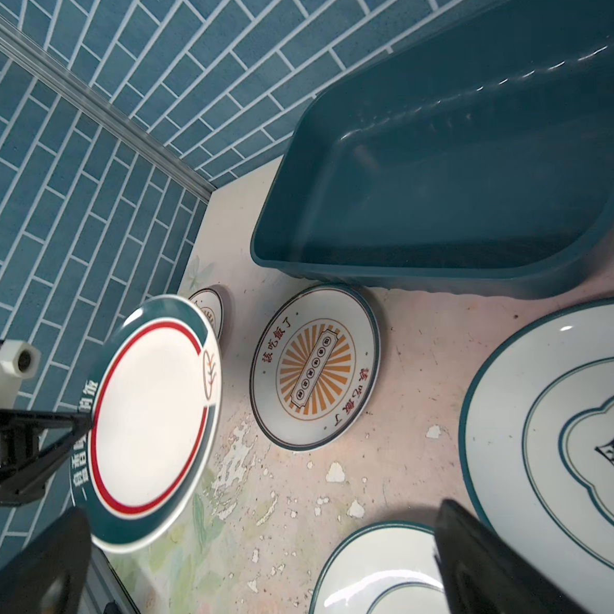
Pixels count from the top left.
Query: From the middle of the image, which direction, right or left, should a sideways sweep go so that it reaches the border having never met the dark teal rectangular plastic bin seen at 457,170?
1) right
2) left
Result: 2)
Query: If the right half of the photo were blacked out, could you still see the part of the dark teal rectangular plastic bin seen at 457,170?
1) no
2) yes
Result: 1)
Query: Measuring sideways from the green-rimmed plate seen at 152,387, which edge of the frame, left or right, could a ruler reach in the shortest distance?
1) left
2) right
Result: 1)
